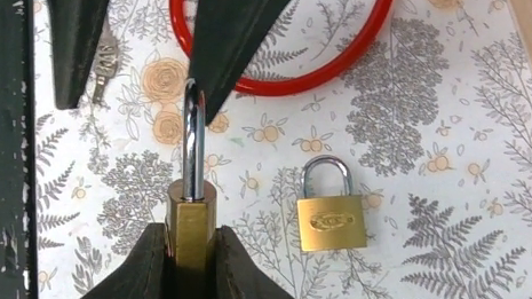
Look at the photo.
In reality, the brass padlock at pixel 330,215 is 4.6 cm wide.
At full length, the brass padlock at pixel 330,215 measures close to 7.2 cm.
